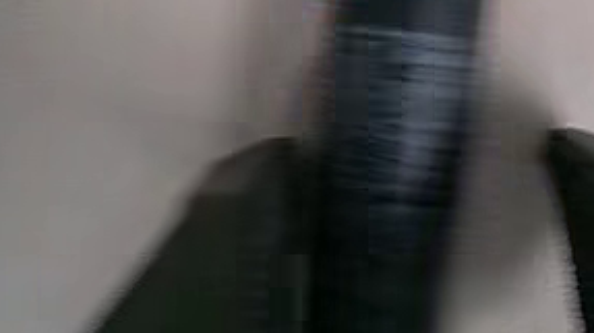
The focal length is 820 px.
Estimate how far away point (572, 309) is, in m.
0.100
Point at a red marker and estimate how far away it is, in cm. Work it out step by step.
Pixel: (390, 149)
Opposite edges: (326, 112), (465, 132)
Size in pixels = sqrt((465 - 326)^2 + (132 - 112)^2) = 140 px
Actual size ≈ 1.5 cm
Distance from the camera = focal length * actual size / size in pixels = 820 * 1.5 / 140 = 8.8 cm
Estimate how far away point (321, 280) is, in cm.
8.9
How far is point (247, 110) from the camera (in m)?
0.105
